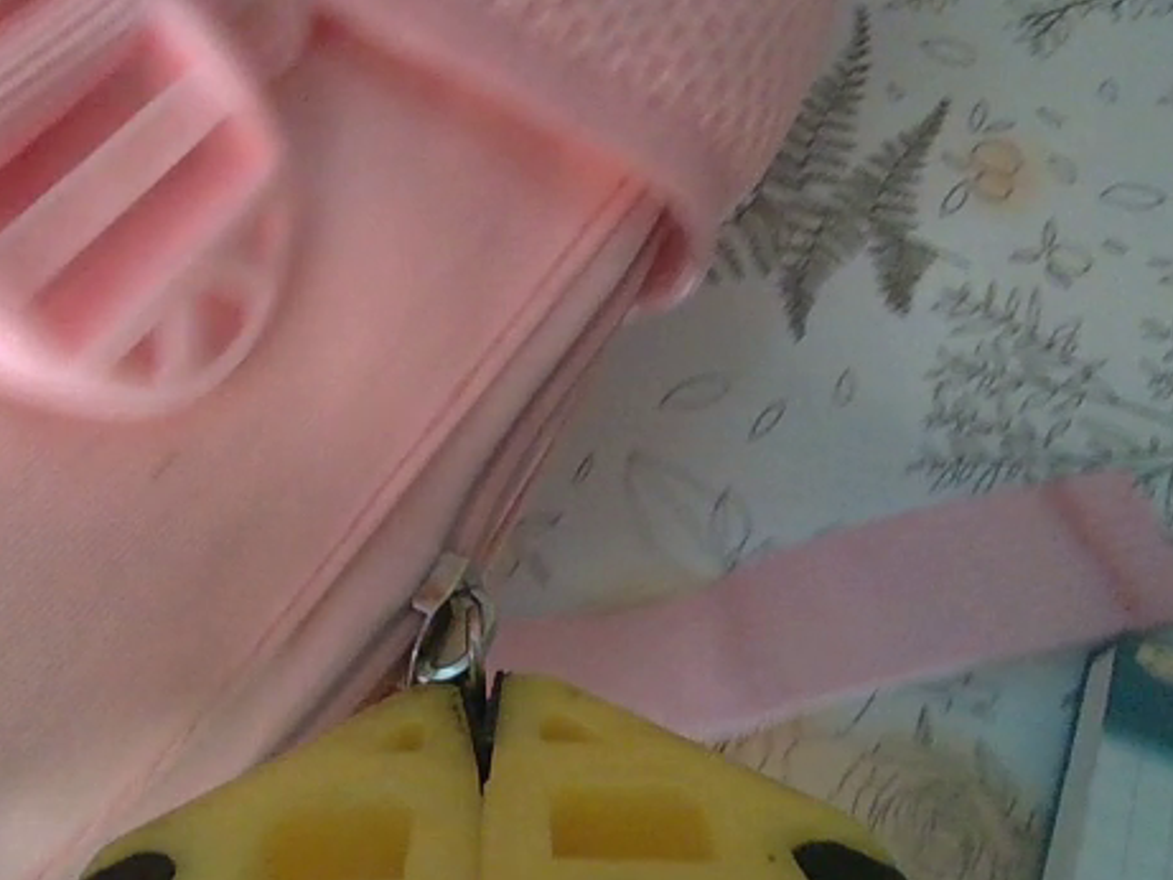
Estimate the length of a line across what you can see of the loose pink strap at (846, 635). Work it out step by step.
Real size ≈ 2.5 cm
Opposite edges: (822, 536), (861, 692)
Apparent size = √((861 - 822)² + (692 - 536)²) = 161 px
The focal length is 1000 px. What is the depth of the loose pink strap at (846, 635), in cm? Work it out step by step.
Depth = focal length · real size / apparent size = 1000 · 2.5 / 161 = 15.5 cm
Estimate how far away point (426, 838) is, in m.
0.065
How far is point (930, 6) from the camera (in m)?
0.207
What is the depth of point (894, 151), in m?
0.195
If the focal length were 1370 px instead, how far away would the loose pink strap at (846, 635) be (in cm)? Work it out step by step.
Depth = focal length · real size / apparent size = 1370 · 2.5 / 161 = 21.3 cm
